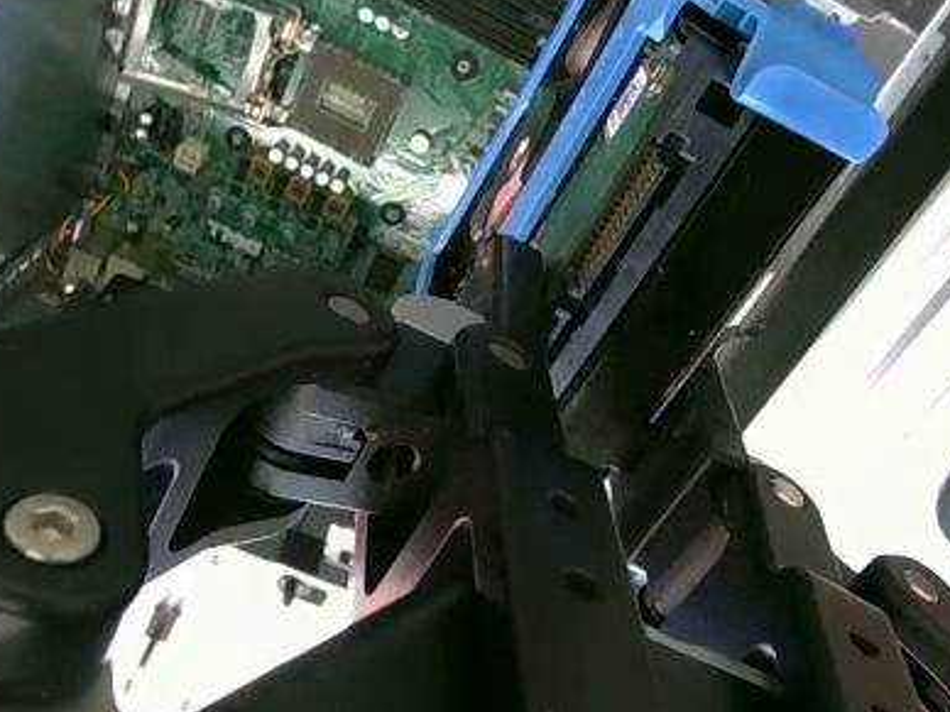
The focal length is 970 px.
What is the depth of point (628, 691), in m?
0.074
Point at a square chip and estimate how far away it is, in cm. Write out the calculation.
Position in the image: (346, 103)
Edges: (299, 81), (391, 127)
Size in pixels = √((391 - 299)² + (127 - 81)²) = 103 px
Physical size ≈ 4.3 cm
Distance = focal length × physical size / size in pixels = 970 × 4.3 / 103 = 40.5 cm
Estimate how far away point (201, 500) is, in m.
0.103
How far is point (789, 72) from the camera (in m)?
0.116
